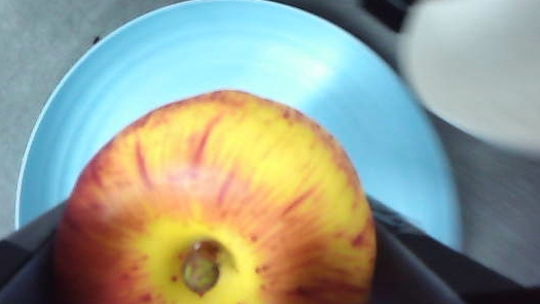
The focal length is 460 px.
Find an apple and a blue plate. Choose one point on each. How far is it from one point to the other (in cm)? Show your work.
Apple: pixel (222, 207), depth ≈ 8.2 cm
Blue plate: pixel (270, 49), depth ≈ 23.3 cm
Difference in the image plane ≈ 5.3 cm
Depth difference = 23.3 - 8.2 = 15.1 cm
Total distance = √(difference in the image plane² + depth difference²) = √(5.3² + 15.1²) = 16.0 cm
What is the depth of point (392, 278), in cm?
10.0
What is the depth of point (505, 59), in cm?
16.3
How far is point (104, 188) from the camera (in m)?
0.09
